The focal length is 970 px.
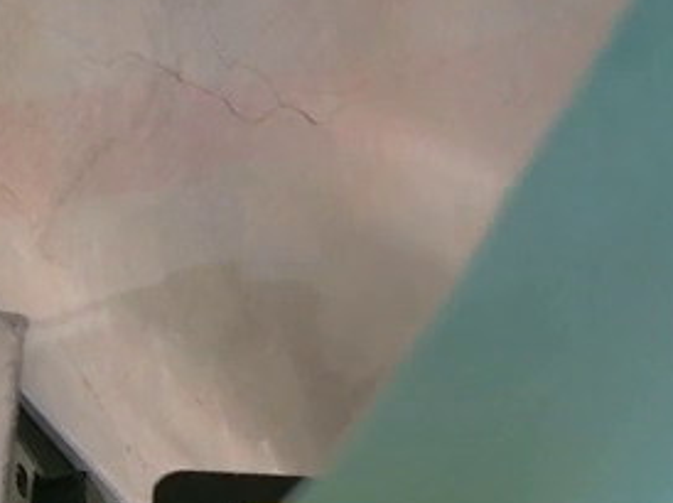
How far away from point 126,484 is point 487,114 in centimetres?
21.3

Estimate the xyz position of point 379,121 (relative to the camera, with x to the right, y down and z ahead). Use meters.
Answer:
(0.008, -0.023, 0.172)

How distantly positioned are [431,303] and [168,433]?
0.132 metres

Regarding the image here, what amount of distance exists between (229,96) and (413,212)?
6.0 cm

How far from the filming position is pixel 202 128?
8.73 inches

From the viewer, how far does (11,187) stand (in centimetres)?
33.7

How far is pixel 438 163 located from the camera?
0.530 feet

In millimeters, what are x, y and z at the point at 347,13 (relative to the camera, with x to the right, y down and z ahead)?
(2, -41, 172)

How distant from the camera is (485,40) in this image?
14.7cm

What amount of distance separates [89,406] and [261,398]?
0.386 feet

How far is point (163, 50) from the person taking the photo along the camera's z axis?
22.8 centimetres

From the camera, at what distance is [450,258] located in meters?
0.165

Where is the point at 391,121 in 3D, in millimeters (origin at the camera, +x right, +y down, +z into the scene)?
(10, -22, 169)

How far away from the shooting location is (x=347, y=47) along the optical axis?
17.4cm

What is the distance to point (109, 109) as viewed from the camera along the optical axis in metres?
0.259

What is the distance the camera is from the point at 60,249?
312 millimetres
